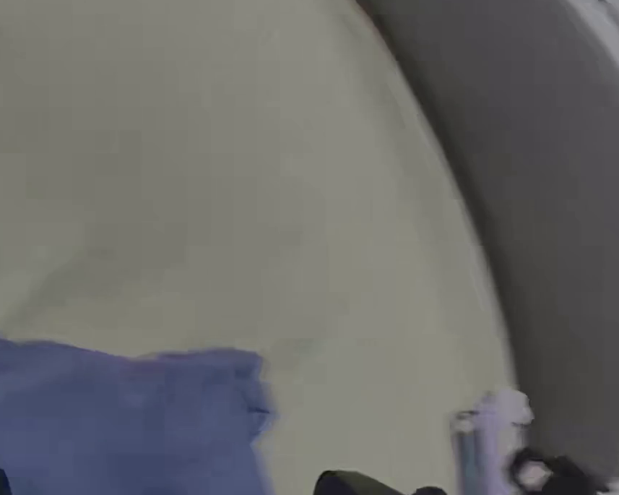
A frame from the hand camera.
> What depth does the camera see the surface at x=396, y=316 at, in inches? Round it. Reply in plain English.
In this image, the depth of the surface at x=396, y=316 is roughly 19in.
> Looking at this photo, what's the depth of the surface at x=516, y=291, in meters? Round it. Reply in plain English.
Seen from the camera, the surface at x=516, y=291 lies at a depth of 0.81m.
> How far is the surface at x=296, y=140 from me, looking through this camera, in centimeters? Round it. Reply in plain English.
The distance between the lens and the surface at x=296, y=140 is 48cm.
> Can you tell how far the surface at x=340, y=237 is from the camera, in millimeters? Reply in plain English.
The depth of the surface at x=340, y=237 is 455mm.
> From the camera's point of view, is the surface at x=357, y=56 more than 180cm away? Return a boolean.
False
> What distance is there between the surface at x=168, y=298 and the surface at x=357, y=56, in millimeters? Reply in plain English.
The distance from the surface at x=168, y=298 to the surface at x=357, y=56 is 770mm.
